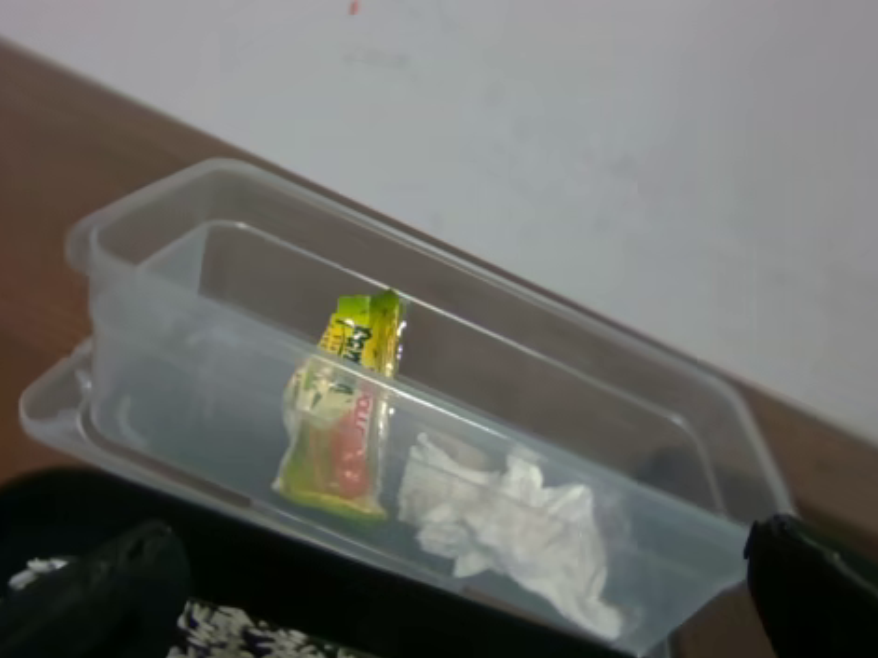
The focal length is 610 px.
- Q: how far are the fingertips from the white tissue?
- Close to 0.176 metres.
